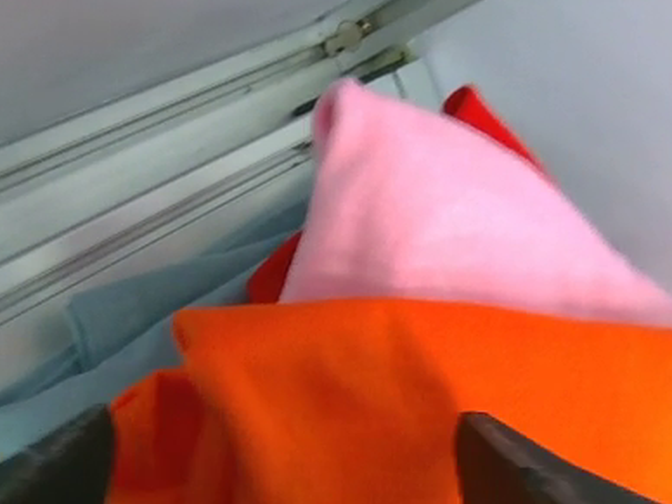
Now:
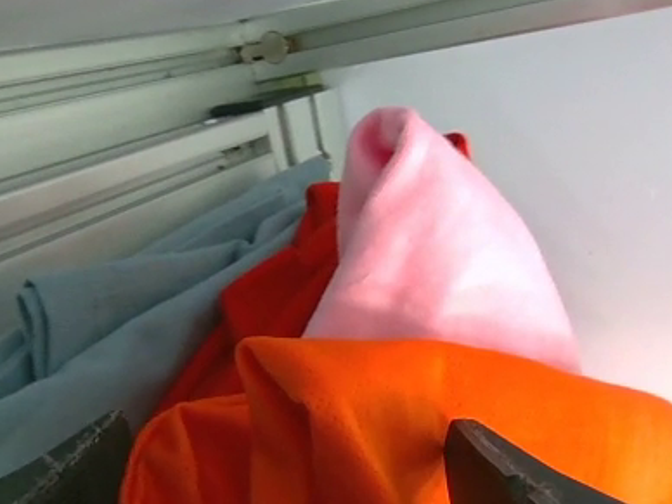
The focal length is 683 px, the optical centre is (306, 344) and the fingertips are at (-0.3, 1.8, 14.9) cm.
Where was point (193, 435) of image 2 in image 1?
[157, 402]
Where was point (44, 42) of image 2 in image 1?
[116, 95]
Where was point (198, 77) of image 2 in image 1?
[281, 82]
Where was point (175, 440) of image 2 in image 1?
[142, 408]
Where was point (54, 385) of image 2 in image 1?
[83, 379]
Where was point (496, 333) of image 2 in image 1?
[483, 281]
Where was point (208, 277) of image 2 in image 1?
[246, 270]
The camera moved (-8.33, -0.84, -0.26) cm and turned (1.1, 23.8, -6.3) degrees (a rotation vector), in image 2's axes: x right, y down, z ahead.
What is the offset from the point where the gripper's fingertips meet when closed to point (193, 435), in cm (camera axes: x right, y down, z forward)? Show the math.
In image 1: (157, 402)
Lens distortion: small
With the camera's turn undone = (157, 402) rotated by (-1.1, -23.8, 6.3) degrees = (-200, 391)
Parallax in x = -200 - 193 = -393 px
Pixels from centre = -200 - 306 = -506 px
Depth = (focal length × move right - pixels from centre × move ahead) / parallax = (683 × (-8.33) - (-506) × (-0.26)) / (-393) = (-5689.39 - 131.56) / (-393) = -5820.95 / (-393) = 14.8 cm
Right of the camera = (x - centre x) × depth / focal length = (193 - 306) × 14.8 / 683 = -2.4 cm
Down from the camera = (y - centre y) × depth / focal length = (435 - 344) × 14.8 / 683 = 2.0 cm
Offset = (right, down, depth) - fingertips = (-2.4, 2.0, 14.8) - (-0.3, 1.8, 14.9) = (-2.1, 0.2, -0.1) cm
Would the fingertips close on that exact spot? maybe
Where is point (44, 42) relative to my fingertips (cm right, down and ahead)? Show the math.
In image 1: (116, 95)
Lens distortion: small
With the camera's turn undone = (116, 95) rotated by (-1.1, -23.8, 6.3) degrees = (-211, 13)
Parallax in x = -211 - 44 = -255 px
Pixels from centre = -211 - 306 = -517 px
Depth = (focal length × move right - pixels from centre × move ahead) / parallax = (683 × (-8.33) - (-517) × (-0.26)) / (-255) = (-5689.39 - 134.42) / (-255) = -5823.81 / (-255) = 22.8 cm
Right of the camera ≈ -8.9 cm
Down from the camera ≈ -10.2 cm
Offset = (right, down, depth) - fingertips = (-8.9, -10.2, 22.8) - (-0.3, 1.8, 14.9) = (-8.6, -12.0, 7.9) cm
Would the fingertips close on that exact spot? no
